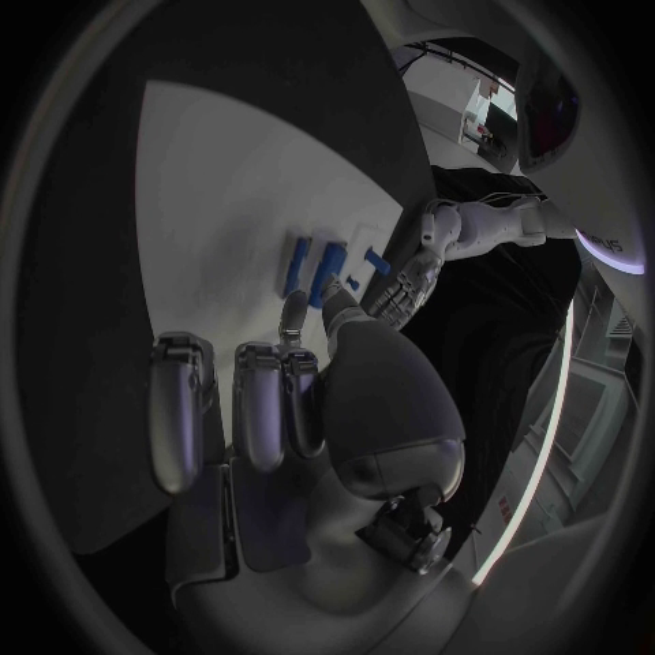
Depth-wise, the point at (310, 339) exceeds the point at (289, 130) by 21.7 cm.
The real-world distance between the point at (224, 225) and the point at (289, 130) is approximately 7.0 cm.
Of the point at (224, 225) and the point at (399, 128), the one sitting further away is the point at (399, 128).
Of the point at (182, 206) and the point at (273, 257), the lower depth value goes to the point at (182, 206).
